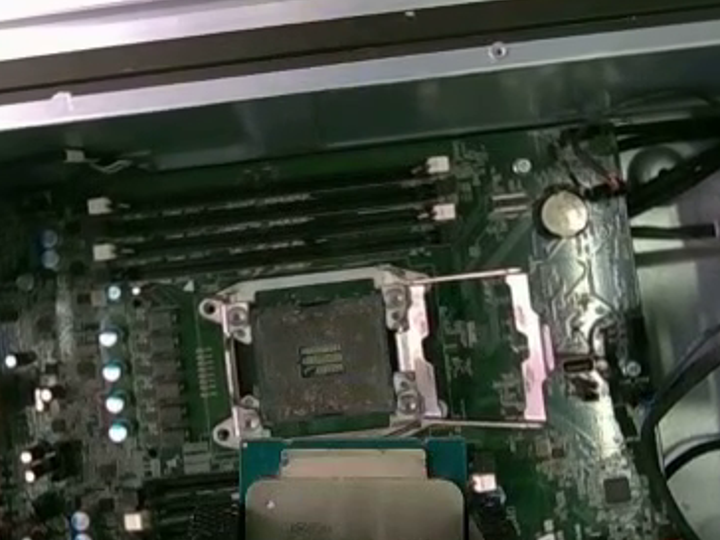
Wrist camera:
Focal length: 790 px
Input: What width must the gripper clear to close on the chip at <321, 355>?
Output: 5.9 cm
